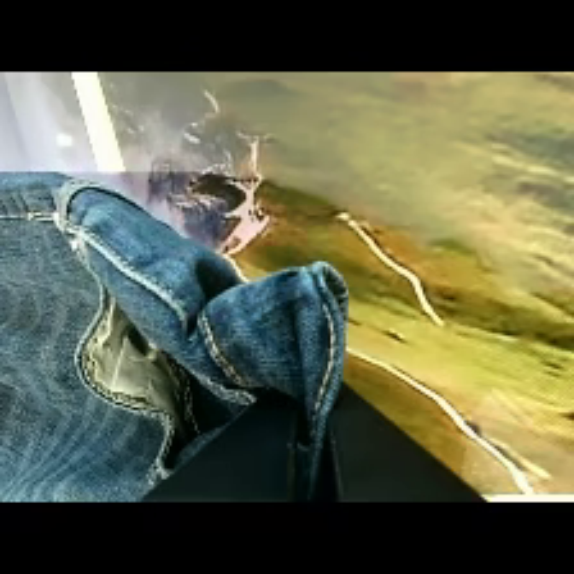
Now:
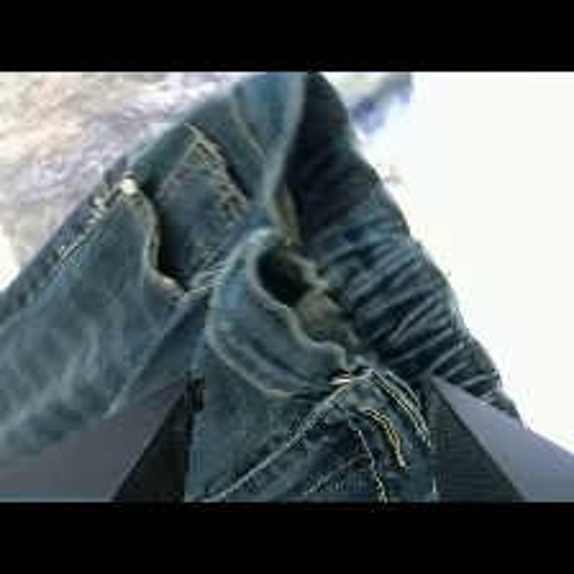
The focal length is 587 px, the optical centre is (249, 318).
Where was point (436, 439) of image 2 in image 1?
on the gripper
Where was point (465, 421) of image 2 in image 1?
on the gripper
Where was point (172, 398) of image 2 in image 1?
on the gripper
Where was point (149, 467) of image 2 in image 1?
on the gripper
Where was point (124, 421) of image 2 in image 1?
on the gripper
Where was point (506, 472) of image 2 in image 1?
on the gripper
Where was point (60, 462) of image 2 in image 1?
on the gripper
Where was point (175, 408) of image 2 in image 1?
on the gripper
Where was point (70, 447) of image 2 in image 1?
on the gripper
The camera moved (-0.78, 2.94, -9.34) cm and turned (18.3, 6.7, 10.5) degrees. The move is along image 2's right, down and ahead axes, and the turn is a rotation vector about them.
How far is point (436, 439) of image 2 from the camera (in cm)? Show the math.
Match in image 1: it moves with the camera, so can't triangulate
Depth by eye ≈ 15.0 cm
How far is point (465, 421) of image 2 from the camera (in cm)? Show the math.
Match in image 1: it moves with the camera, so can't triangulate
Depth by eye ≈ 12.9 cm
